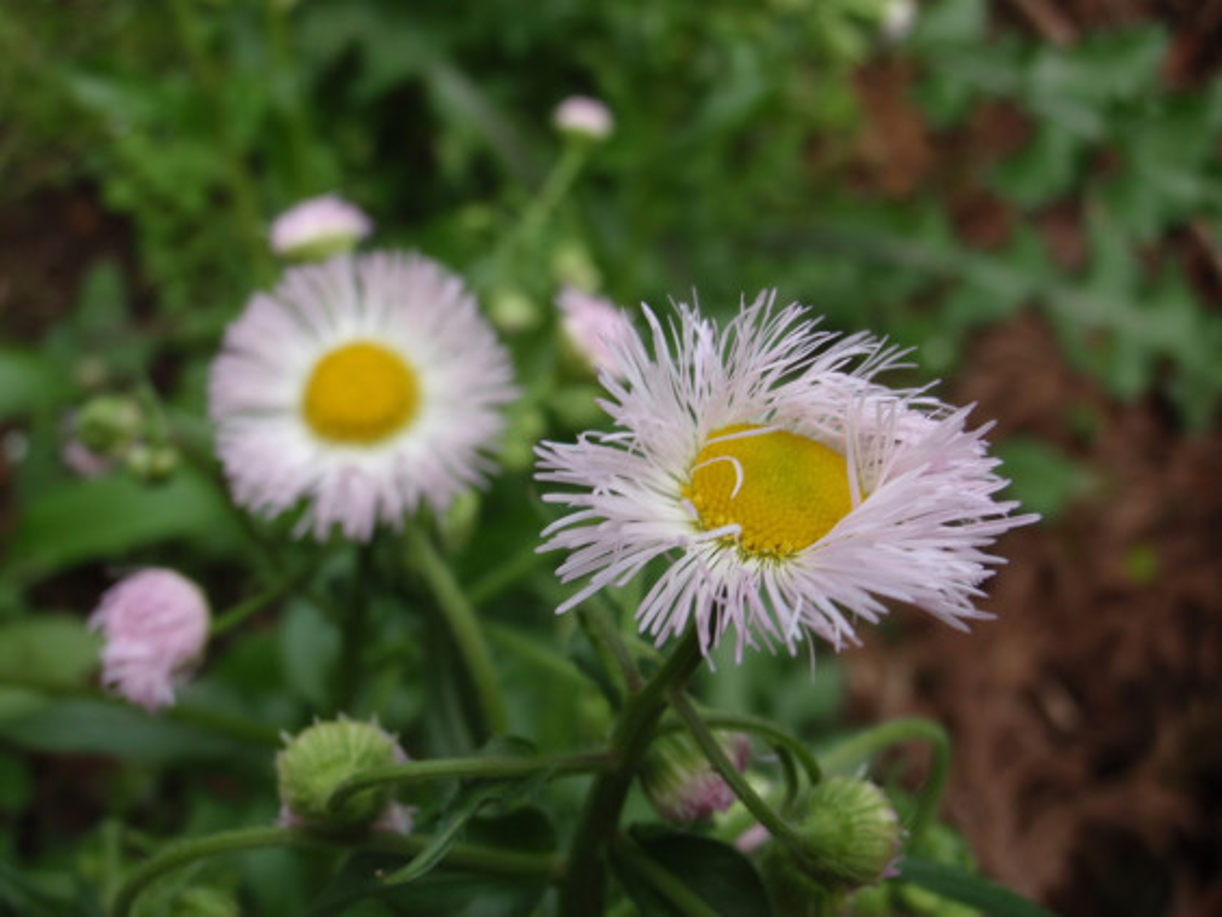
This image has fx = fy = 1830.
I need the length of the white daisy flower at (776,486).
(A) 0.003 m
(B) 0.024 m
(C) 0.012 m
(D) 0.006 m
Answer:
(B) 0.024 m
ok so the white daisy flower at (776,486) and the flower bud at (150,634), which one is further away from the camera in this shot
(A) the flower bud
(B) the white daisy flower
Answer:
(A) the flower bud
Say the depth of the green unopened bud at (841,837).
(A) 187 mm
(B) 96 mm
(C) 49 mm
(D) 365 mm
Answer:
(B) 96 mm
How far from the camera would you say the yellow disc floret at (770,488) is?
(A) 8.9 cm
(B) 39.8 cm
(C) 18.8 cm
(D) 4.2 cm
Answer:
(A) 8.9 cm
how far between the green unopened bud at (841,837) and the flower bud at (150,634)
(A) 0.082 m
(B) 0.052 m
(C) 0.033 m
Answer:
(B) 0.052 m
